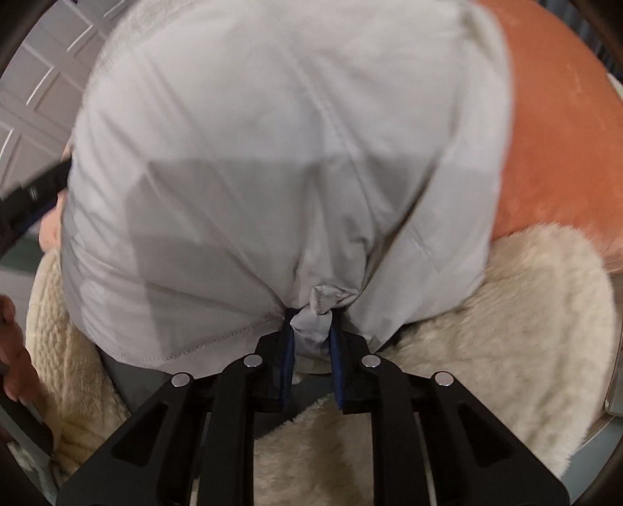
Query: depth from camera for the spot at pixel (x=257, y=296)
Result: 0.110 meters
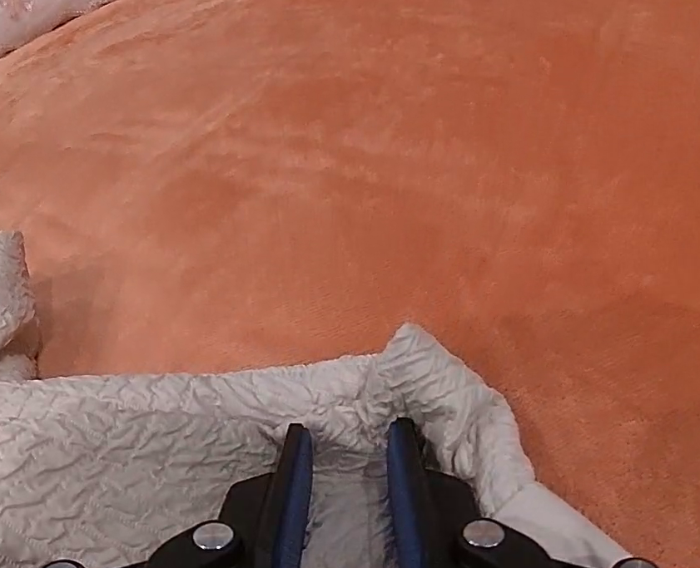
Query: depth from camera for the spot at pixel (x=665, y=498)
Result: 0.098 meters
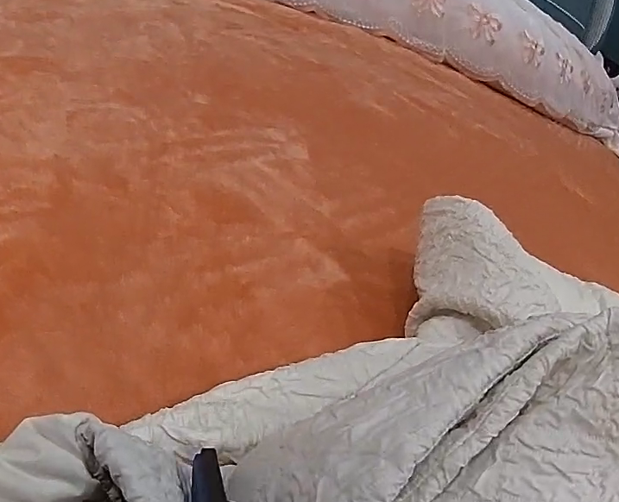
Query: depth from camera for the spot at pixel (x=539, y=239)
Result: 0.461 meters
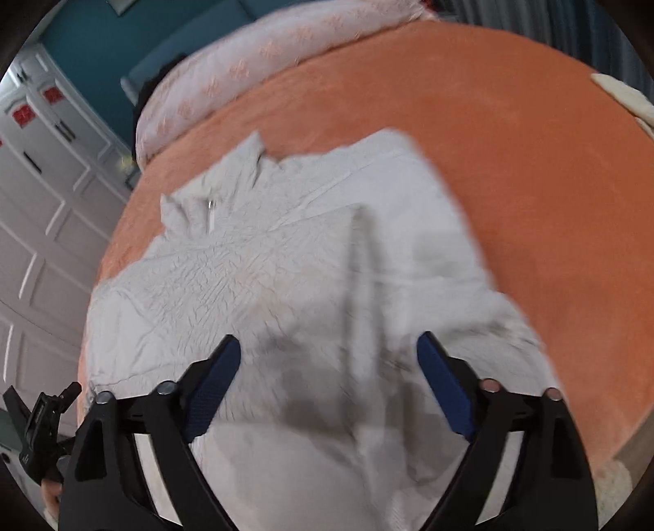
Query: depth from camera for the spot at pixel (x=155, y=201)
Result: 0.594 meters
